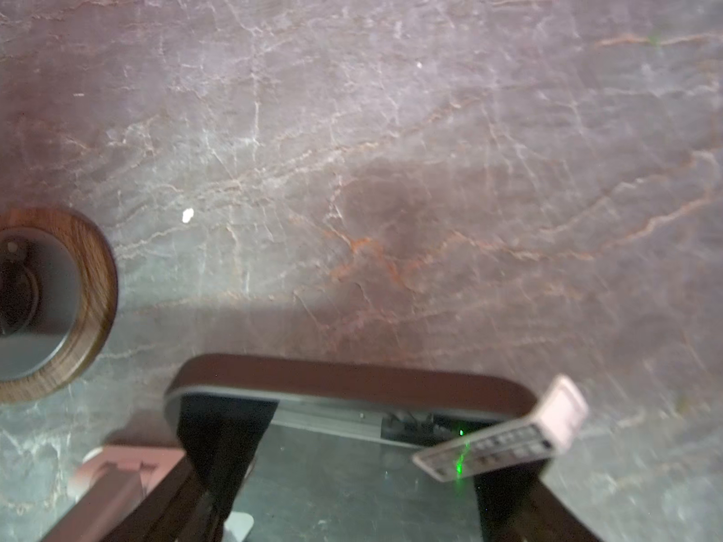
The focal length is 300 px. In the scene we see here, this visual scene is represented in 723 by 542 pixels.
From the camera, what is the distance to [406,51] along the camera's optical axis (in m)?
0.172

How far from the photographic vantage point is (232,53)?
0.558ft

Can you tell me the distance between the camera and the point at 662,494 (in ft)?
0.486

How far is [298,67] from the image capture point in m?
0.170

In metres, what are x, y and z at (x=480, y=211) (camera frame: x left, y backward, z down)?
(-0.061, -0.162, -0.029)

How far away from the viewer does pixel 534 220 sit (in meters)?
0.162

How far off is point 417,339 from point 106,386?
0.519 feet

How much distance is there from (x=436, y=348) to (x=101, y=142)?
21.1cm

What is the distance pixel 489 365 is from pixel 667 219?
0.115 metres

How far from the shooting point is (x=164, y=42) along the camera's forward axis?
0.171m

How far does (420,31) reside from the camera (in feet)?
0.568

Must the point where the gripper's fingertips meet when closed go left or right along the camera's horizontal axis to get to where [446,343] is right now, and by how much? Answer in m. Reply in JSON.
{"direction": "right", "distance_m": 0.048}

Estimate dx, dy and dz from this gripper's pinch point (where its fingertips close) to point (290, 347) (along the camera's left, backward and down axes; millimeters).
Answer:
(29, -56, -12)

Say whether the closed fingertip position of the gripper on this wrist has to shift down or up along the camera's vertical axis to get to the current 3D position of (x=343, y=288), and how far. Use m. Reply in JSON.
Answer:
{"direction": "up", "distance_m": 0.040}

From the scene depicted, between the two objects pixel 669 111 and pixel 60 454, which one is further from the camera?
pixel 669 111

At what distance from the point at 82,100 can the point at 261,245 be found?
136mm

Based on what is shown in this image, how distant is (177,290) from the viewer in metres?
0.154

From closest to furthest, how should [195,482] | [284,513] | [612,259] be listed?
[195,482], [284,513], [612,259]

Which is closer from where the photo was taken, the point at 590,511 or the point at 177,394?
the point at 177,394

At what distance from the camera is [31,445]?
144 millimetres

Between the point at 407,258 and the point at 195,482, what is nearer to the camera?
the point at 195,482

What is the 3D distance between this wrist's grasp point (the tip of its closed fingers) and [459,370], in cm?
7.8

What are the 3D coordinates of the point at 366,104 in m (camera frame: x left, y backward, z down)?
(-0.002, -0.167, -0.087)

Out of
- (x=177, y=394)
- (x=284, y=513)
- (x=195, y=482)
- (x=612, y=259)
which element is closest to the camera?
(x=177, y=394)

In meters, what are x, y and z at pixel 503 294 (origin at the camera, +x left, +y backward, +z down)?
(-0.070, -0.157, 0.011)

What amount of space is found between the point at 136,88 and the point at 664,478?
32.8 centimetres
